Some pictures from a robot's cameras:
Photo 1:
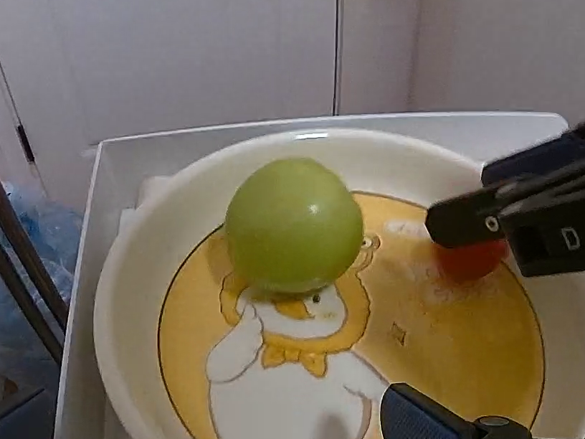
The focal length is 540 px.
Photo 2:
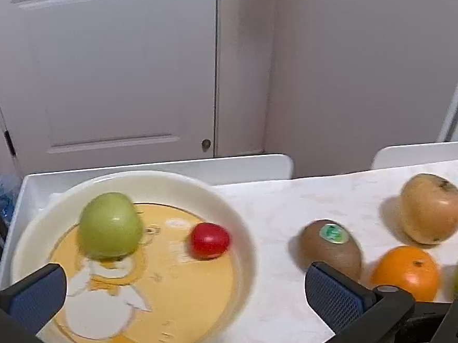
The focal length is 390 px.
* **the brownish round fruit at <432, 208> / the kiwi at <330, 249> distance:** 4 in
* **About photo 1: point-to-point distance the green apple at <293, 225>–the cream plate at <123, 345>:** 3 in
